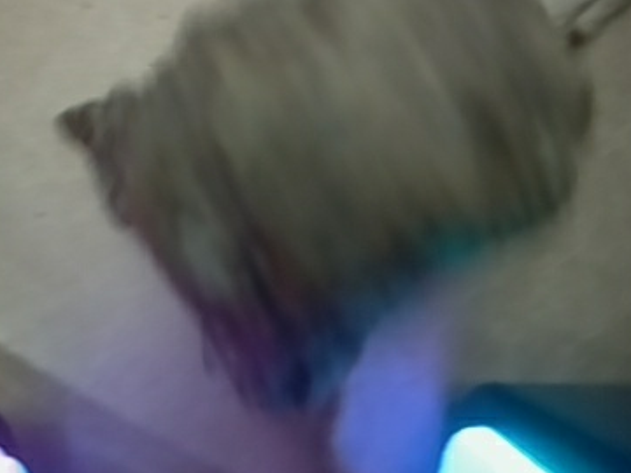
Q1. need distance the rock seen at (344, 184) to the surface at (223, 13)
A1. 2.3cm

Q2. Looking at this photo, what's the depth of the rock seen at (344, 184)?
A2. 6.6cm

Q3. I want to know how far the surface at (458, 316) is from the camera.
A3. 6.8cm

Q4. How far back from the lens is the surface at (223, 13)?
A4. 6.4cm

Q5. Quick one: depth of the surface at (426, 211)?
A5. 6.7cm

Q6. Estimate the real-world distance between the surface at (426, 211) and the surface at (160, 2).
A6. 3.8cm

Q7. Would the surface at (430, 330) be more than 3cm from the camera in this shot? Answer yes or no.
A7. yes

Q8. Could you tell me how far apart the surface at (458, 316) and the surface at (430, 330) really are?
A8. 0.3cm

